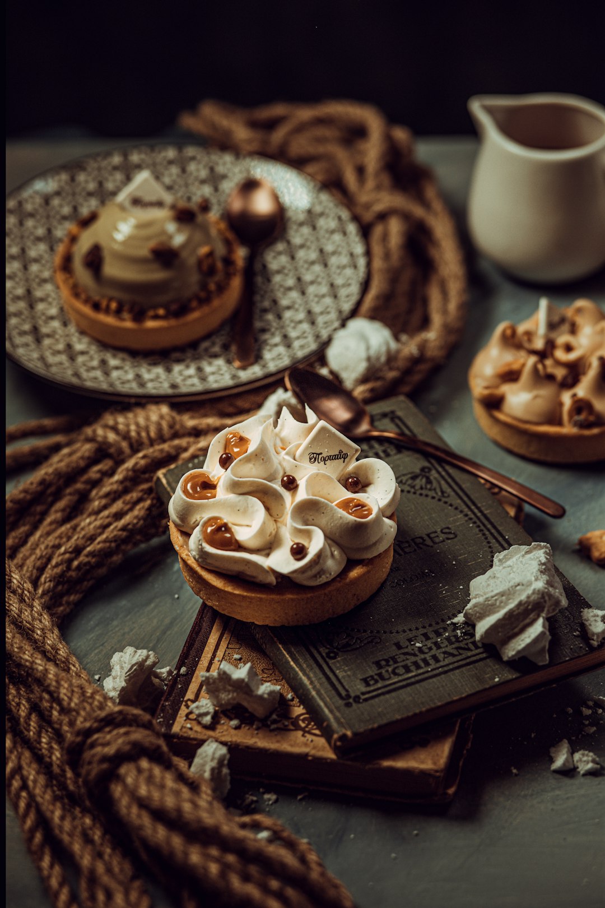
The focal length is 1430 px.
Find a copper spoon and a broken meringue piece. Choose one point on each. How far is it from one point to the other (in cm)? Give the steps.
Copper spoon: pixel (362, 429), depth ≈ 58.9 cm
Broken meringue piece: pixel (517, 602), depth ≈ 50.2 cm
Offset in the image plane ≈ 8.0 cm
Depth offset = 58.9 - 50.2 = 8.7 cm
Straight-line distance = √(offset in the image plane² + depth offset²) = √(8.0² + 8.7²) = 11.8 cm
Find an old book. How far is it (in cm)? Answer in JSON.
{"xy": [297, 730], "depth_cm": 50.2}
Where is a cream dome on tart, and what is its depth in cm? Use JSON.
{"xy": [285, 522], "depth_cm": 52.0}
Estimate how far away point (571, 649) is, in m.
0.508
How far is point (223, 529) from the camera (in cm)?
51.2
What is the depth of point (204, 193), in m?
0.748
